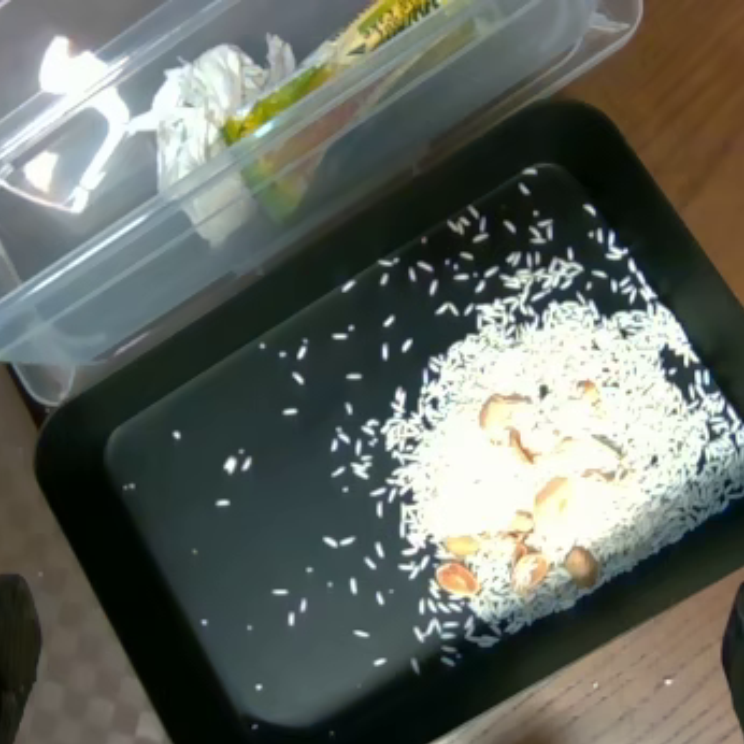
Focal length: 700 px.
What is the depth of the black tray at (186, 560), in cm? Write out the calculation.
True size ≈ 28.2 cm
Edge pixels: (128, 649), (723, 283)
Apparent size = √((723 − 128)² + (649 − 283)²) = 699 px
Depth = focal length × true size ÷ apparent size = 700 × 28.2 ÷ 699 = 28.2 cm
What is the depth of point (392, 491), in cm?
30.2
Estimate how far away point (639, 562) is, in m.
0.285
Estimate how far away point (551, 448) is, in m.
0.294
